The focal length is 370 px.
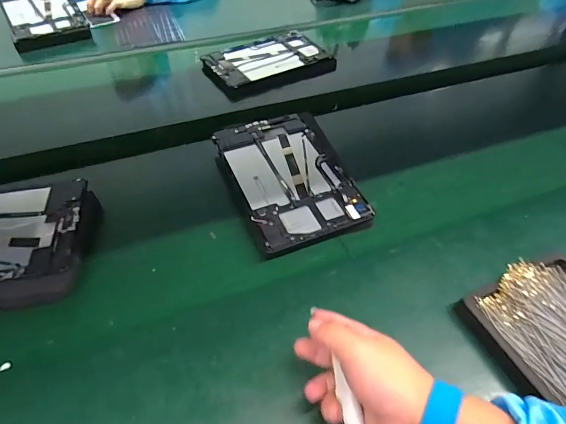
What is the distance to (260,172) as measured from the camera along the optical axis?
1.704 feet

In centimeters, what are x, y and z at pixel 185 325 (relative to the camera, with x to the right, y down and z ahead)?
(-10.4, 12.1, 39.2)

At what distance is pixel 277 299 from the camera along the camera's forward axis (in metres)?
0.41

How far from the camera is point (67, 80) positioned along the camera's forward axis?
111.3cm

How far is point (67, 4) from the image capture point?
84.8 centimetres

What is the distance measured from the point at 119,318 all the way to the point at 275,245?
0.19 meters

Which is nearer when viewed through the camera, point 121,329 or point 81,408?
point 81,408

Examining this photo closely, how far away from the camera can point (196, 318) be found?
15.66 inches

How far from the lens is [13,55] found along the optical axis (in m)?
0.80

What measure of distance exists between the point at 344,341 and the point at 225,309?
16.9cm

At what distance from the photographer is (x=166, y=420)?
33.1 centimetres

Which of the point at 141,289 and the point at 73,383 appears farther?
the point at 141,289

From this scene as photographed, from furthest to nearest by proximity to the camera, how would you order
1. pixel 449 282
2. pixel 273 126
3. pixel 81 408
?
pixel 273 126 > pixel 449 282 > pixel 81 408

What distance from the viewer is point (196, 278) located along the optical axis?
1.424ft

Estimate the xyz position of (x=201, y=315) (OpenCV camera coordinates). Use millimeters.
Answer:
(-88, 113, 399)

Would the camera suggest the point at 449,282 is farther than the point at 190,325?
Yes

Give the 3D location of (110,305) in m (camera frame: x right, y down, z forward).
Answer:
(-0.192, 0.104, 0.409)

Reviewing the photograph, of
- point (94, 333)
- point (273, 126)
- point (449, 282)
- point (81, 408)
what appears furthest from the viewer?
point (273, 126)

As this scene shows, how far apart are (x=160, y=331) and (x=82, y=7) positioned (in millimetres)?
858

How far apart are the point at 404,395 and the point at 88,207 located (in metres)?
0.43

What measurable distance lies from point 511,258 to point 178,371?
15.47 inches

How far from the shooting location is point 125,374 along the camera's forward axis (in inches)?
14.16

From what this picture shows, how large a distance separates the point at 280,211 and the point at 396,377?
0.26 metres
